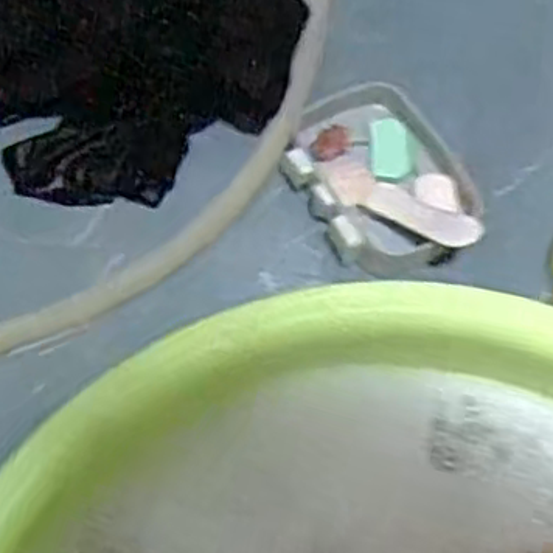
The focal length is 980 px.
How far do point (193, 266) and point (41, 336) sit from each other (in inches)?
4.09

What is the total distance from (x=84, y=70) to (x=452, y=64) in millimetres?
298

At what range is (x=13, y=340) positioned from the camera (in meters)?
0.590

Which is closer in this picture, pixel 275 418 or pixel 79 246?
pixel 275 418

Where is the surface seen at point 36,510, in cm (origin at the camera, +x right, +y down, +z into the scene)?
(-10.0, 9.7, 40.8)

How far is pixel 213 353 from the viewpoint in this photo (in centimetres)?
43.2

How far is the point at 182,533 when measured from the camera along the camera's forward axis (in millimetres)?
411

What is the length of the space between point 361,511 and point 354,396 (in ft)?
0.169

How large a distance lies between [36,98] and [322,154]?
0.199 meters

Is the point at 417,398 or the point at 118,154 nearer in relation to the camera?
the point at 417,398

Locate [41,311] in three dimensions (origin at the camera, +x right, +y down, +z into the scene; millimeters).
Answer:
(-145, 22, 601)

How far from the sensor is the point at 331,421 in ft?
1.450

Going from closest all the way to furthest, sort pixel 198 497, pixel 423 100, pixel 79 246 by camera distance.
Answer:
pixel 198 497, pixel 79 246, pixel 423 100

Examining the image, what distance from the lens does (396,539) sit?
42.2cm

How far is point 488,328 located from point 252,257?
0.224 metres

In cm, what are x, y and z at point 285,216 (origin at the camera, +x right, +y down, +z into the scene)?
(0.6, -3.9, 64.3)

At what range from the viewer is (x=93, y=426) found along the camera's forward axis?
42.0cm

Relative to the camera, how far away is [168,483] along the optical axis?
1.375 feet

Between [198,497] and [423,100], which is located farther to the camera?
[423,100]

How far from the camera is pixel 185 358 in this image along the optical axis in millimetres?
430

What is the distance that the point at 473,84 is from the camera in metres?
0.796

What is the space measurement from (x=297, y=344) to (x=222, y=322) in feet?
0.113

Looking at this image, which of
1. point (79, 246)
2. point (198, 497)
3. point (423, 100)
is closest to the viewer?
point (198, 497)
